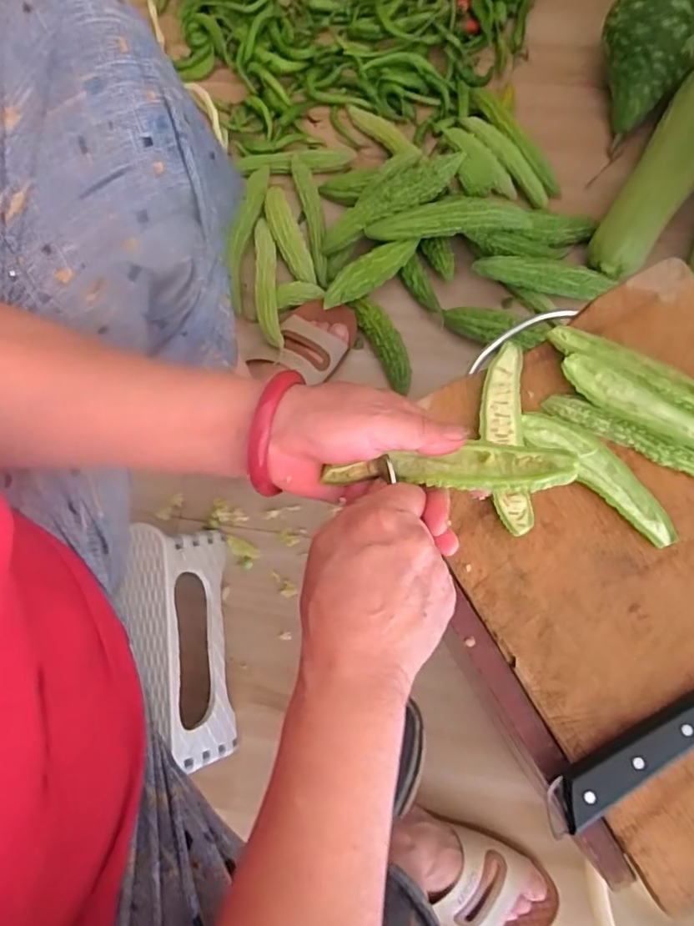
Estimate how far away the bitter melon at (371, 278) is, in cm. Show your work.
Opposite edges: (323, 305), (418, 240)
Real span ≈ 14.2 cm
Span in the image = √((418 - 323)² + (305 - 240)²) = 115 px
Focal length ≈ 570 px
Depth = focal length × real span / span in the image = 570 × 14.2 / 115 = 70.4 cm
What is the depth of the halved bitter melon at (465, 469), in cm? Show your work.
Opposite edges: (325, 466), (576, 477)
Real span ≈ 14.2 cm
Span in the image = √((576 - 325)² + (477 - 466)²) = 251 px
Depth = focal length × real span / span in the image = 570 × 14.2 / 251 = 32.2 cm
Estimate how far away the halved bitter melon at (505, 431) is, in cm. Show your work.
Opposite edges: (505, 342), (518, 537)
Real span ≈ 15.1 cm
Span in the image = √((518 - 505)² + (537 - 342)²) = 195 px
Depth = focal length × real span / span in the image = 570 × 15.1 / 195 = 44.1 cm
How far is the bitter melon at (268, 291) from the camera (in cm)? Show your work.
Opposite edges: (261, 217), (270, 346)
Real span ≈ 16.6 cm
Span in the image = √((270 - 261)² + (346 - 217)²) = 129 px
Depth = focal length × real span / span in the image = 570 × 16.6 / 129 = 73.3 cm
